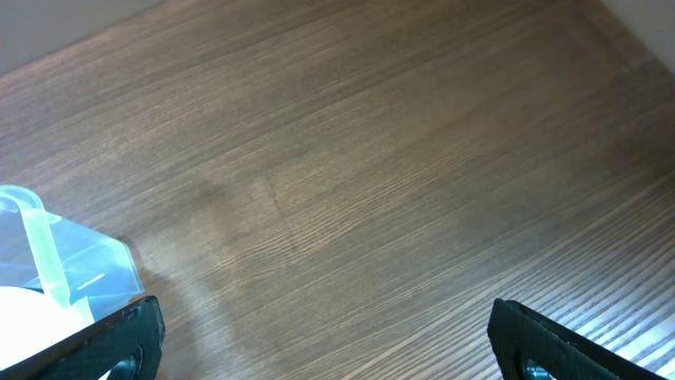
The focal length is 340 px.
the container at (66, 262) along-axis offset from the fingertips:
5 in.
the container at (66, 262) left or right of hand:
Left.
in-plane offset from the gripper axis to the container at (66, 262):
Left 8 in; down 3 in.
